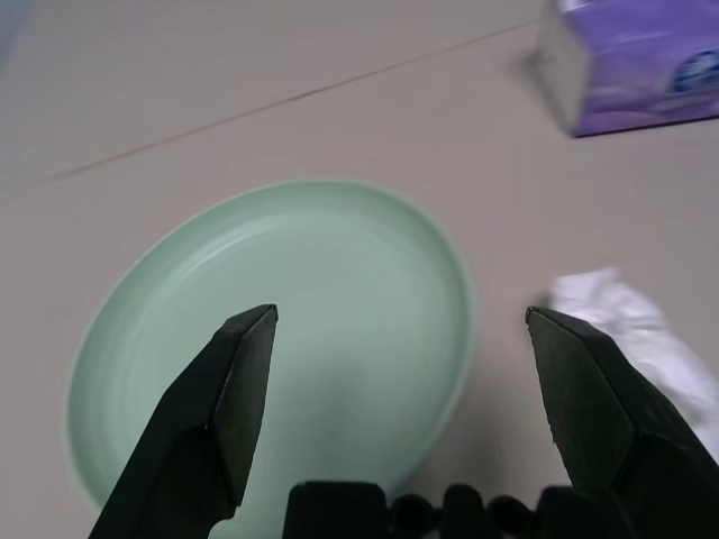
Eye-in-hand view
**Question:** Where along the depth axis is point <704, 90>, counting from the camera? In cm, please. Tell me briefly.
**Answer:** The depth of point <704, 90> is 24.9 centimeters.

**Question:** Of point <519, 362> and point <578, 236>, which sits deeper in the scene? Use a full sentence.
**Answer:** Comparing point <578, 236> and point <519, 362>, the more distant object is point <578, 236>.

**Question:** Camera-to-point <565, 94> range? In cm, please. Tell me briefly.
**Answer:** By my estimate, point <565, 94> is 27.9 centimeters from the camera.

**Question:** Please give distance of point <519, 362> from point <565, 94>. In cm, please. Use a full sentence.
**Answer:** A straight line from point <519, 362> to point <565, 94> would be 18.3 centimeters long.

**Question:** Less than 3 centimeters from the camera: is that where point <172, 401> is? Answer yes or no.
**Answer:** No.

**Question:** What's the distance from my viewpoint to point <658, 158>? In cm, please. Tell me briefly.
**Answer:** The distance from the camera to point <658, 158> is 25.9 centimeters.

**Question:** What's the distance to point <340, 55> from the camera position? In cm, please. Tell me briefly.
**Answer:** Point <340, 55> sits 39.5 centimeters from the camera.

